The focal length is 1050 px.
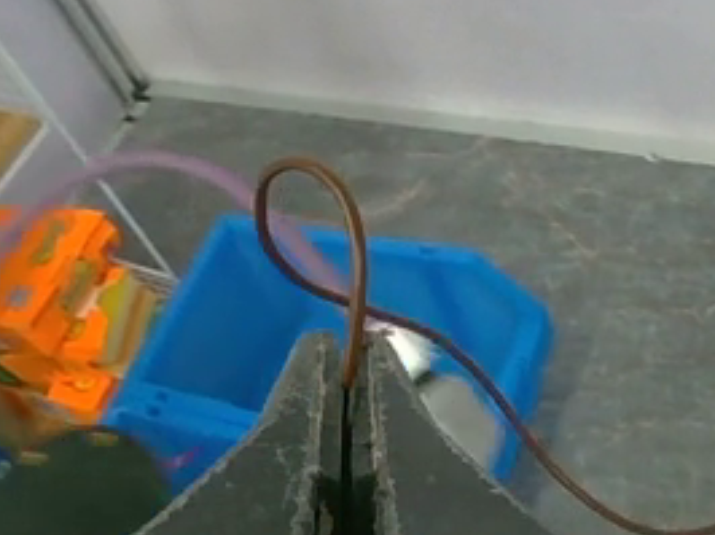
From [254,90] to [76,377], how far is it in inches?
14.52

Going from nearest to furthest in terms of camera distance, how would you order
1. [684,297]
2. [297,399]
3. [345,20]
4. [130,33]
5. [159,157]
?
[297,399], [684,297], [345,20], [159,157], [130,33]

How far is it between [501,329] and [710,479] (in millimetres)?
161

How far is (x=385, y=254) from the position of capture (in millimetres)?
687

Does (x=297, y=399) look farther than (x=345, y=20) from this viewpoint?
No

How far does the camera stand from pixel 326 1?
2.883 ft

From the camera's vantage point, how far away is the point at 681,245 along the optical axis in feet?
2.45

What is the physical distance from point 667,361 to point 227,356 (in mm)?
307

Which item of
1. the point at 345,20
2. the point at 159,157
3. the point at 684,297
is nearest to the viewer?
the point at 684,297

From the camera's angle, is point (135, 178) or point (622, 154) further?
point (135, 178)

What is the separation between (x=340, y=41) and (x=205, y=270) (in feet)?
0.93

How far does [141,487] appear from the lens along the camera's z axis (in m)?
0.31

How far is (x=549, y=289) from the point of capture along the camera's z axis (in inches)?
30.01

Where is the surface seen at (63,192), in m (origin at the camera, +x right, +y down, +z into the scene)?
(-0.266, -0.068, 0.948)

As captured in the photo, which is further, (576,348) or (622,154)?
(622,154)

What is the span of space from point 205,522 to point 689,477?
608mm

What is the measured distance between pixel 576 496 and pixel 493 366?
0.12 meters

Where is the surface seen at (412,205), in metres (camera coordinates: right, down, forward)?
(0.045, -0.051, 0.856)

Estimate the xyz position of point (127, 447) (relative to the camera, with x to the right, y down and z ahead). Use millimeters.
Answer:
(-69, 54, 319)

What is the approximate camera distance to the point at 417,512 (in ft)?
0.28

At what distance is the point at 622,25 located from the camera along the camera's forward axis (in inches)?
29.67

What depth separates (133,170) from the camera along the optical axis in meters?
1.00

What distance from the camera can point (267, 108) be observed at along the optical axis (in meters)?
0.99
